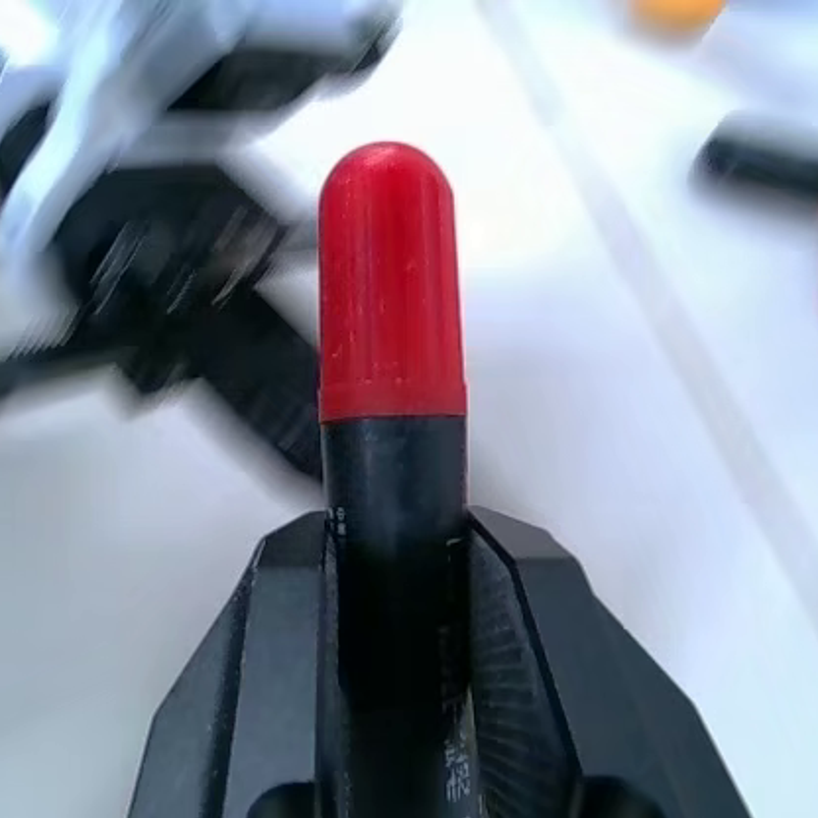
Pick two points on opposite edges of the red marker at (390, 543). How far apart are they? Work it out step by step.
True span ≈ 1.5 cm
Endpoints: (335, 546), (464, 541)
Apparent span = √((464 - 335)² + (546 - 541)²) = 129 px
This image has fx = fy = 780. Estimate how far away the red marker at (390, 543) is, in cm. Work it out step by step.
Depth = focal length · true span / apparent span = 780 · 1.5 / 129 = 9.1 cm
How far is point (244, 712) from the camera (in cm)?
6.3
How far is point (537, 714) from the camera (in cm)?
6.6
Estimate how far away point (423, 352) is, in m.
0.092
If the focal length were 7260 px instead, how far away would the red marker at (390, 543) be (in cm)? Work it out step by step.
Depth = focal length · true span / apparent span = 7260 · 1.5 / 129 = 84.4 cm
